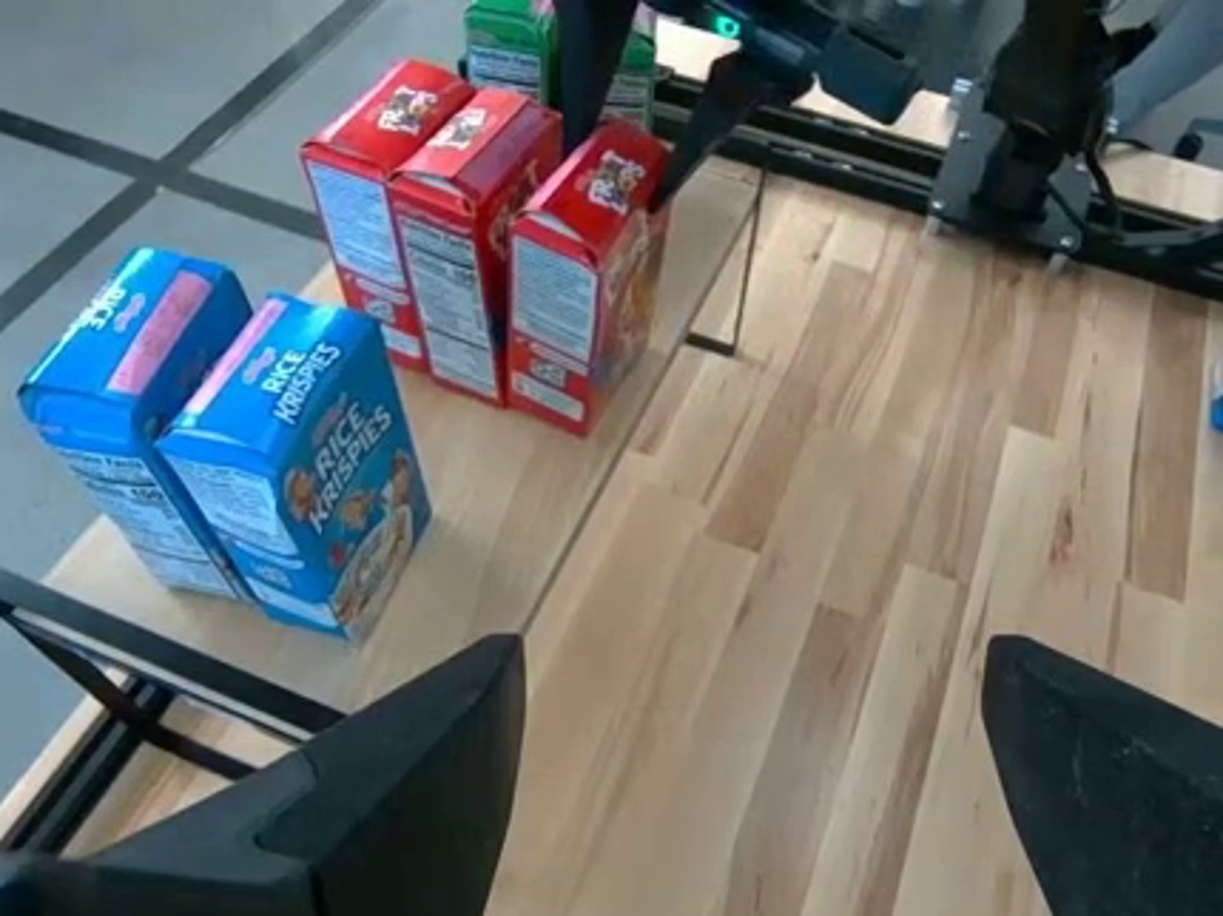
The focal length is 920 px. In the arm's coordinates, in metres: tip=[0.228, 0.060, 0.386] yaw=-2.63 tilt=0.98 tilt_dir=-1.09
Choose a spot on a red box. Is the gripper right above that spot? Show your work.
Red box: at (484, 160)
Spot straight below the gripper: below the picture
Offset right in the picture: about -0.085 m
Offset up in the picture: about 0.280 m
Picture right, in the arm's axes = (cos(yaw), sin(yaw)) = (cos(-2.63), sin(-2.63)) = (-0.872, -0.490)
Picture up, in the arm's axes = (-sin(yaw), cos(yaw)) = (0.490, -0.872)
Move = offset right * picture right + offset up * picture up = -0.085 * (-0.872, -0.490) + 0.280 * (0.490, -0.872) = (0.211, -0.203) m
Target = tip + move = (0.228, 0.060) + (0.211, -0.203) = (0.439, -0.143) m
Length of the move = sqrt(0.211^2 + (-0.203)^2) = 0.293 m
Lined up (within 0.02 m)? 0.293 >= 0.02, so no
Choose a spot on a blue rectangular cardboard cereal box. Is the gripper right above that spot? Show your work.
Blue rectangular cardboard cereal box: at (118, 374)
Spot straight below the gripper: below the picture
Offset right in the picture: about -0.187 m
Offset up in the picture: about 0.161 m
Picture right, in the arm's axes = (cos(yaw), sin(yaw)) = (cos(-2.63), sin(-2.63)) = (-0.872, -0.490)
Picture up, in the arm's axes = (-sin(yaw), cos(yaw)) = (0.490, -0.872)
Move = offset right * picture right + offset up * picture up = -0.187 * (-0.872, -0.490) + 0.161 * (0.490, -0.872) = (0.242, -0.049) m
Target = tip + move = (0.228, 0.060) + (0.242, -0.049) = (0.470, 0.011) m
Length of the move = sqrt(0.242^2 + (-0.049)^2) = 0.247 m
Lined up (within 0.02 m)? 0.247 >= 0.02, so no
